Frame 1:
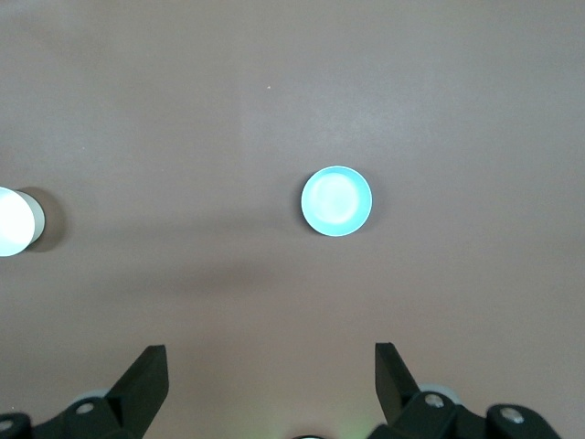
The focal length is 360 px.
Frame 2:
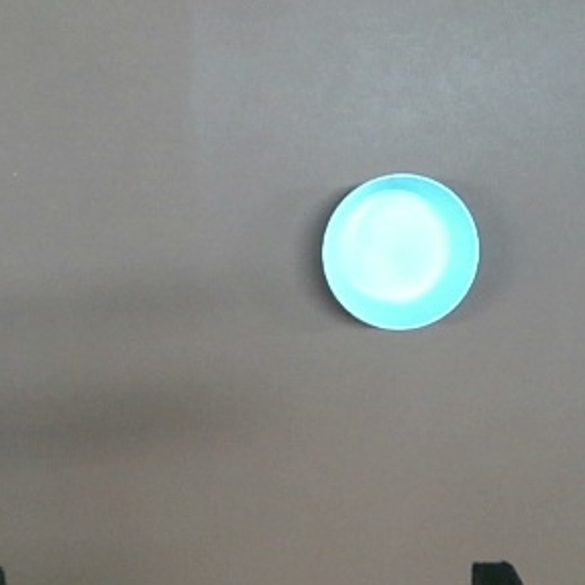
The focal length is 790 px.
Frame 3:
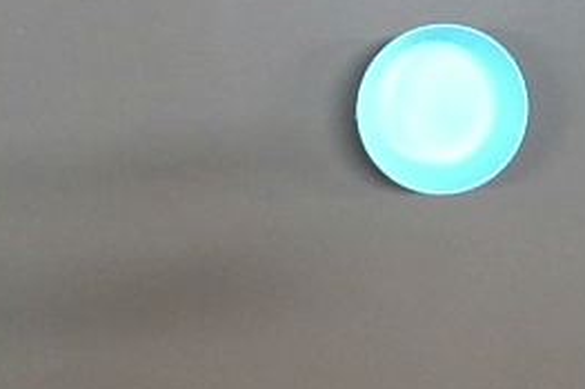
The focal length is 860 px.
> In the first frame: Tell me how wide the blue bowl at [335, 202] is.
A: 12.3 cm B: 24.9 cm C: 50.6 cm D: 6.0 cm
A: 12.3 cm
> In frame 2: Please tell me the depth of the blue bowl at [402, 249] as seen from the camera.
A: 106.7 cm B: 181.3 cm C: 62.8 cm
C: 62.8 cm
